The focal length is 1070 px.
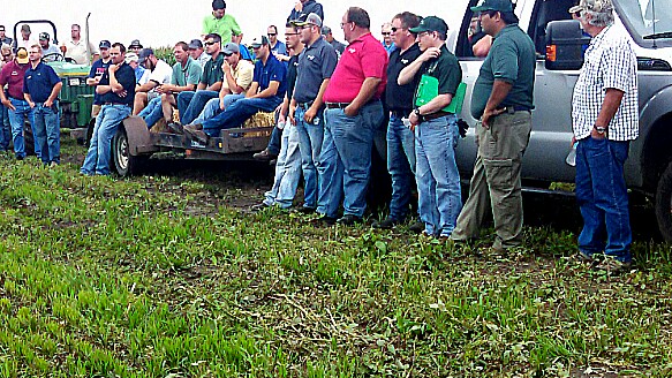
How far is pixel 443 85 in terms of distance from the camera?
29.9 ft

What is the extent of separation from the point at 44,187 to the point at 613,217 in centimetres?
797

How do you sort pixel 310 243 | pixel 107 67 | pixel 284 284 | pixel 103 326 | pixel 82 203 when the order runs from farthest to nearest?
pixel 107 67 > pixel 82 203 > pixel 310 243 > pixel 284 284 > pixel 103 326

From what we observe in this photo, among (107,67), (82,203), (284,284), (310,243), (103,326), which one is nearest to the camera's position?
(103,326)

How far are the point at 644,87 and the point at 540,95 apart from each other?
3.56 ft

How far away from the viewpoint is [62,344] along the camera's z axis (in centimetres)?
611

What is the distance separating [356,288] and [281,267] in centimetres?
90

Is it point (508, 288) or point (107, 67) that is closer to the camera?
point (508, 288)

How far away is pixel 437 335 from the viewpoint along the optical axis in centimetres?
624

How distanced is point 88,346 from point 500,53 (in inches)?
162

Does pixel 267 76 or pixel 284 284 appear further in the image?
pixel 267 76

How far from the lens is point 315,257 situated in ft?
27.3

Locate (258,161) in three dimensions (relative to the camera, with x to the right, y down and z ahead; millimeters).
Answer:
(-915, -321, 12659)

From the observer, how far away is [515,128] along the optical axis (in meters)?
8.62

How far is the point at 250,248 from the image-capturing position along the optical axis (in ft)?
28.9

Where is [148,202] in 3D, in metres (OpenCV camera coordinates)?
(-2.11, 0.15, 11.88)

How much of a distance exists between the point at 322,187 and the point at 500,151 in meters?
2.44

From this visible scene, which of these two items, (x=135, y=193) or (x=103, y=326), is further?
(x=135, y=193)

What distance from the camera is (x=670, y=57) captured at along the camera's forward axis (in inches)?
321

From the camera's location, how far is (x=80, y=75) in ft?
66.7

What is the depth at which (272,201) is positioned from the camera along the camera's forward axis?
11429 mm

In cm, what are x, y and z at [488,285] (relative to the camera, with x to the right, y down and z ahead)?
(102, 65, 740)

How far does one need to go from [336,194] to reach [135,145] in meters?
4.63
